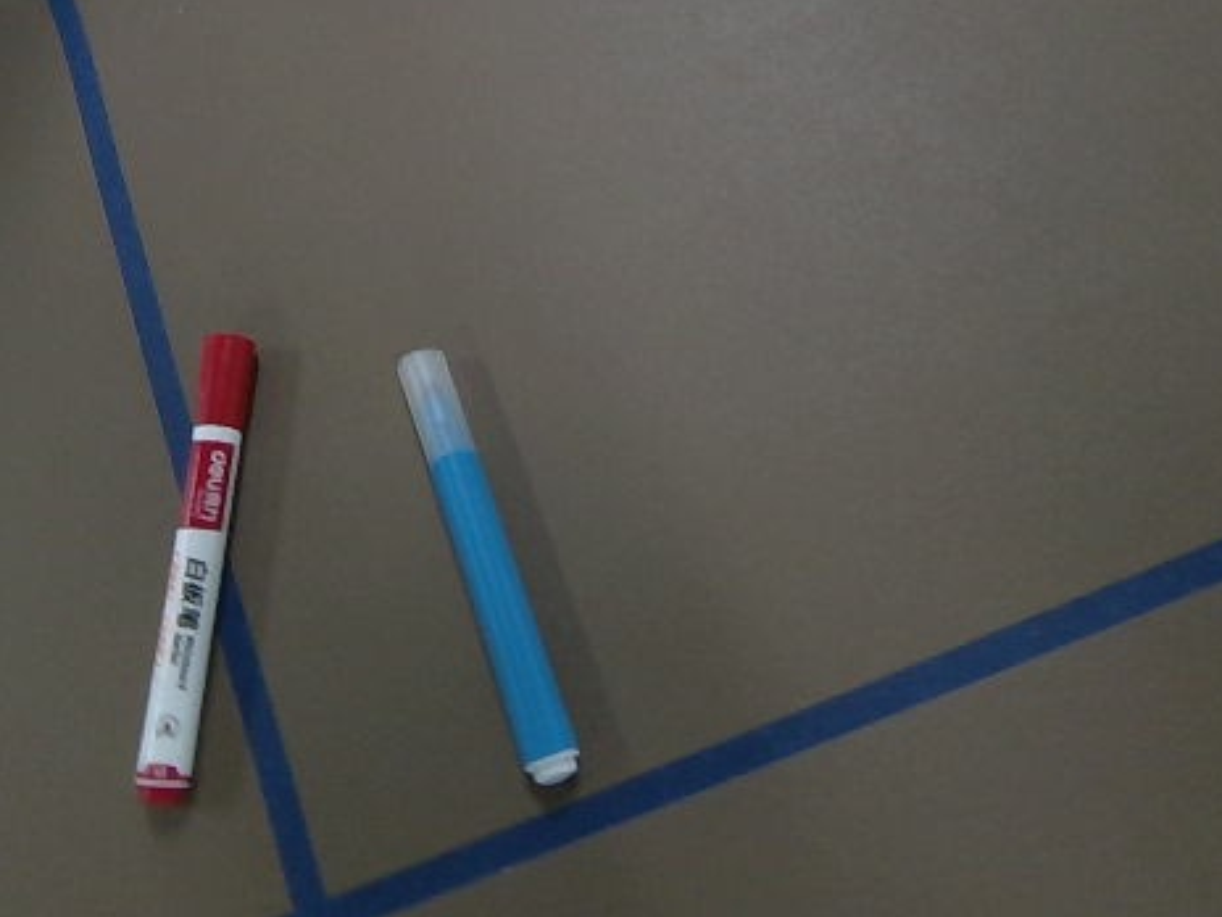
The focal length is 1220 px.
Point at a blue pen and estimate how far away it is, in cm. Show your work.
Position in the image: (541, 723)
Endpoints: (416, 351), (560, 783)
Size in pixels = sqrt((560 - 416)^2 + (783 - 351)^2) = 455 px
Real size: about 13.4 cm
Distance = focal length * real size / size in pixels = 1220 * 13.4 / 455 = 35.9 cm
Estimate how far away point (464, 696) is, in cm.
35.4
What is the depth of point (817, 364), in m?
0.363
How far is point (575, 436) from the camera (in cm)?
37.2
